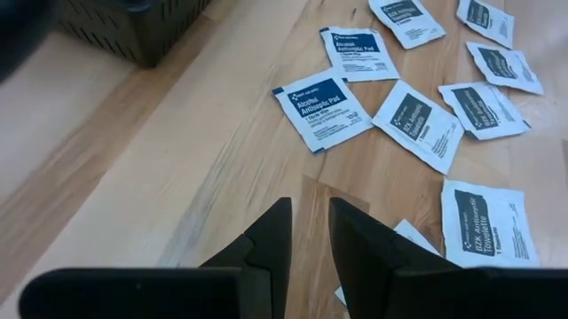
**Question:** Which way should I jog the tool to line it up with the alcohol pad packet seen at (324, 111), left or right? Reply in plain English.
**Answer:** Right, as far as I can tell.

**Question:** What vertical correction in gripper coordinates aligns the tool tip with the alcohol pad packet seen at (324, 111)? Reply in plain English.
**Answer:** Move 2.4 cm up.

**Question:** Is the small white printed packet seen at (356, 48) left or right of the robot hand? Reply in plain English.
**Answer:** The answer is right.

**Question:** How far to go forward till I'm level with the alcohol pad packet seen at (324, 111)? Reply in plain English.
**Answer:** Estimated 8.6 cm.

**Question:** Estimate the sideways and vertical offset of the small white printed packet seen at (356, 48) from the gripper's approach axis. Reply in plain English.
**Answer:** Move 4.2 cm right and 6.2 cm up.

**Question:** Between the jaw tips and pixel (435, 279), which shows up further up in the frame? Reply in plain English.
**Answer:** In the frame, the jaw tips appear further up.

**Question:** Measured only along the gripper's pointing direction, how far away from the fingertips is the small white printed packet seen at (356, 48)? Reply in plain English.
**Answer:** Around 13.4 cm to go.

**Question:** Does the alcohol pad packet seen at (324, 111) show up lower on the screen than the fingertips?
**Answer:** No.

